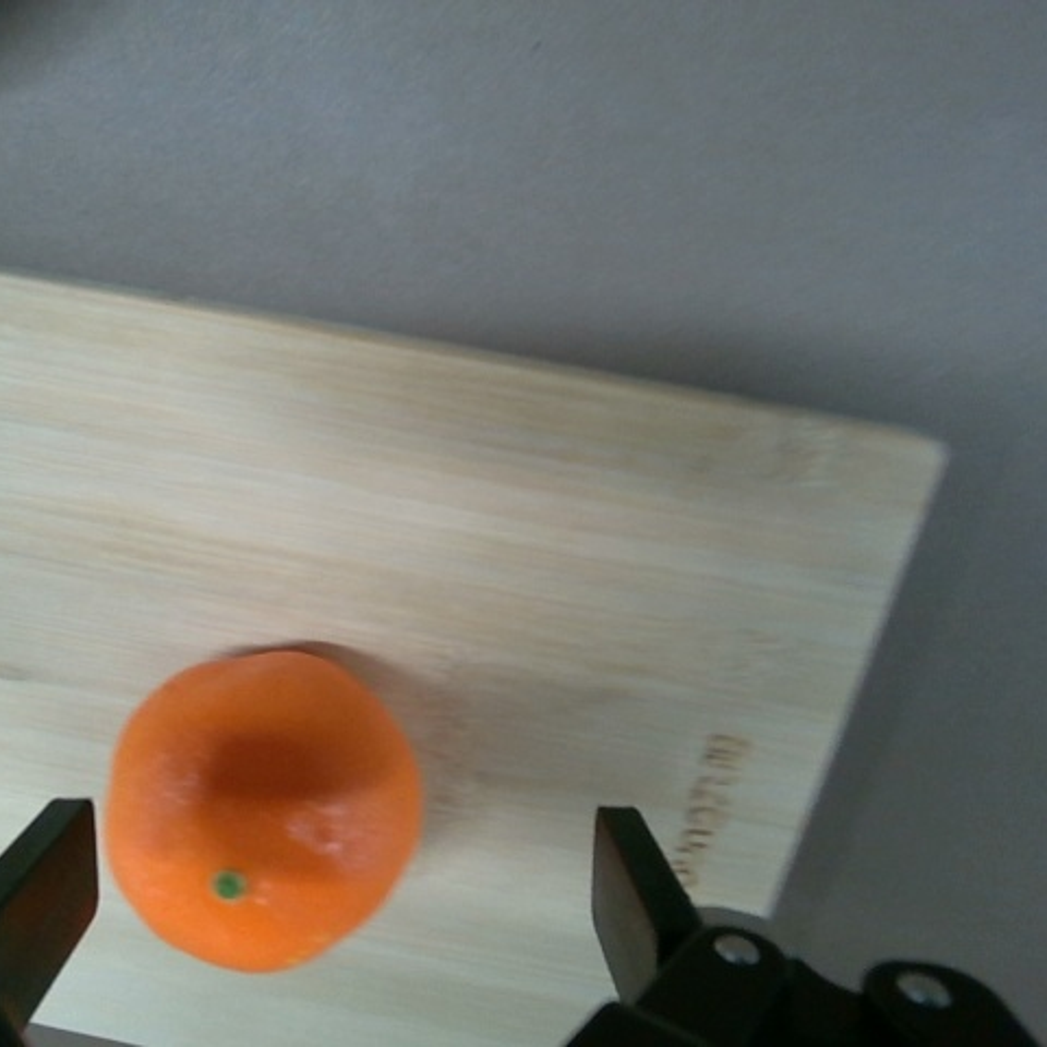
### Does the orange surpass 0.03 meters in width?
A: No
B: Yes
B

